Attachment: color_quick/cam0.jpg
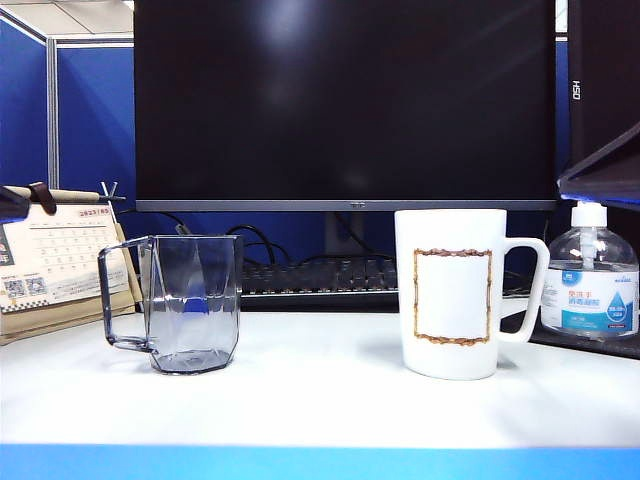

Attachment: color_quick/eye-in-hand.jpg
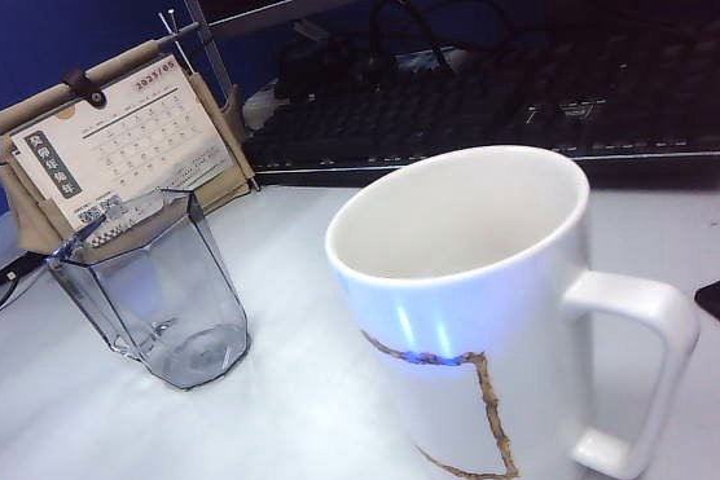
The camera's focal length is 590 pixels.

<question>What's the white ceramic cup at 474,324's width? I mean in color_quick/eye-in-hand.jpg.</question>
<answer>0.085 metres</answer>
